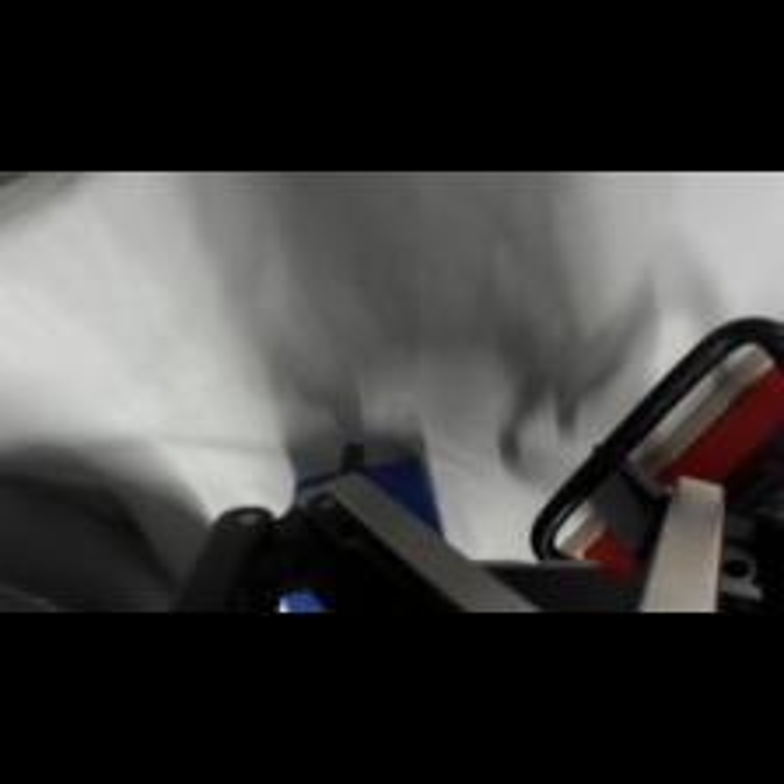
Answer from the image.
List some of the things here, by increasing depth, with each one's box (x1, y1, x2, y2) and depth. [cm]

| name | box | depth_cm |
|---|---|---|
| black wire basket | [532, 318, 784, 560] | 12.6 |
| red book | [564, 354, 784, 570] | 16.9 |

